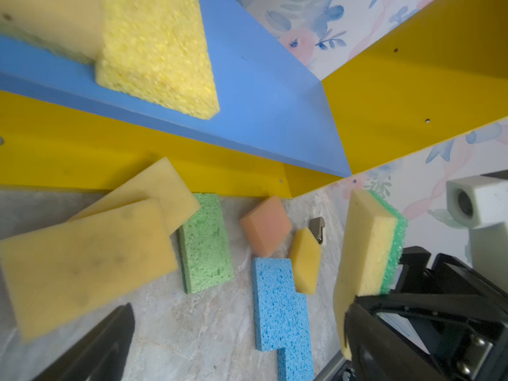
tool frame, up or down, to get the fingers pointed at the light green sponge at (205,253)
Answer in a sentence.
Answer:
The gripper should go down.
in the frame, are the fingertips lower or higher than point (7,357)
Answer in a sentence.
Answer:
The fingertips are higher in the frame.
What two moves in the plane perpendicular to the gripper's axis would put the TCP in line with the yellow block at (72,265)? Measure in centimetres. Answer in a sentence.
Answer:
You'd move 12.9 centimetres left and 3.8 centimetres down.
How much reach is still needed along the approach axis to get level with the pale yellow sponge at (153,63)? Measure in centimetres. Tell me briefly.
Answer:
About 8.7 centimetres along the axis.
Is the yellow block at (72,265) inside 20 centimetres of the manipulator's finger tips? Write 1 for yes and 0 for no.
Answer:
1
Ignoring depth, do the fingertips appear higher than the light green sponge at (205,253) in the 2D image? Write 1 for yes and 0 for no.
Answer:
0.
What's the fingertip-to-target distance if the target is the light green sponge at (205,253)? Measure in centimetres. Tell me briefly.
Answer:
19.4 centimetres away.
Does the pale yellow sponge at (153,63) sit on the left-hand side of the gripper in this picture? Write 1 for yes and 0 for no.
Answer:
1
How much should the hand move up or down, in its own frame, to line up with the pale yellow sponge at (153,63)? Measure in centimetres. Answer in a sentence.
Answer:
Move 9.2 centimetres up.
